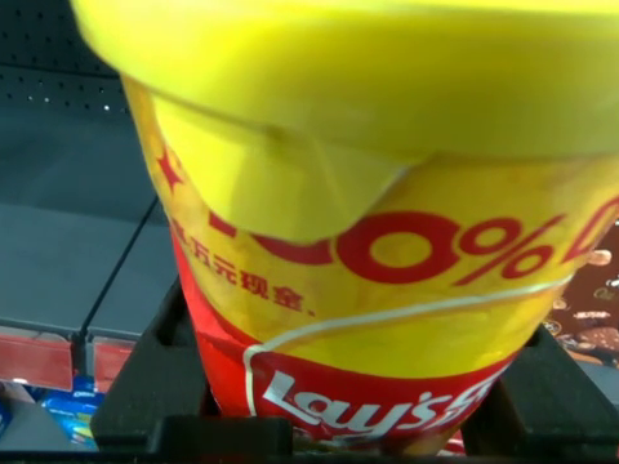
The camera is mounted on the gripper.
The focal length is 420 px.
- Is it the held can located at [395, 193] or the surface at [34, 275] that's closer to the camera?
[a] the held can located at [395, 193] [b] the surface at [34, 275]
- a
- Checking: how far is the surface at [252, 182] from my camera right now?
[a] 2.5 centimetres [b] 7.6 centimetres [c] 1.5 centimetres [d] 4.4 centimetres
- d
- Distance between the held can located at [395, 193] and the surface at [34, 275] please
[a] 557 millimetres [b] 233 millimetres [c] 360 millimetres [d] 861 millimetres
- c
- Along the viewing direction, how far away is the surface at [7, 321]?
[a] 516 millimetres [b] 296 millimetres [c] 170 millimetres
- b
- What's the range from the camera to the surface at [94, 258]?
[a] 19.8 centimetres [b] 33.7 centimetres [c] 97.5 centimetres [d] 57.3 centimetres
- b
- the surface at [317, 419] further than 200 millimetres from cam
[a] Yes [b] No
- b
